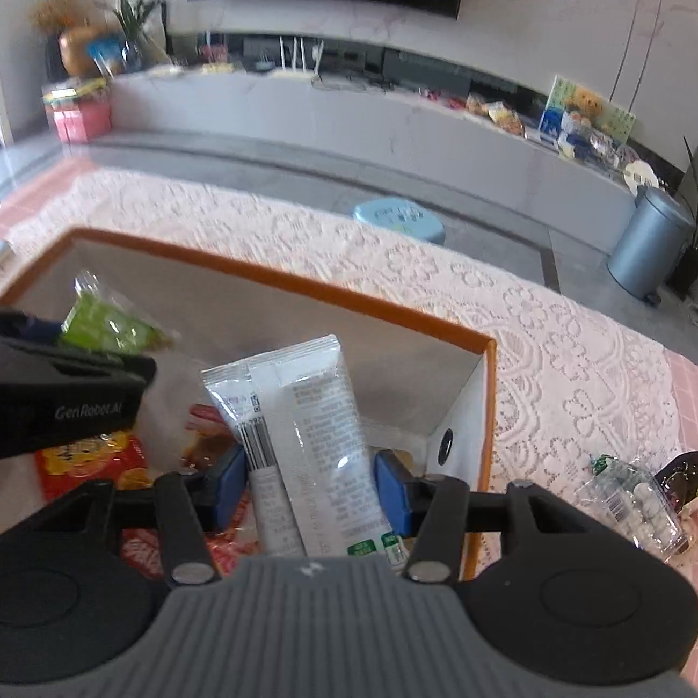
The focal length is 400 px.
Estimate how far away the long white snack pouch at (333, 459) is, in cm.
13.5
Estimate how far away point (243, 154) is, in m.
1.475
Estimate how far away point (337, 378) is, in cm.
14.6
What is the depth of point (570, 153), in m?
1.135
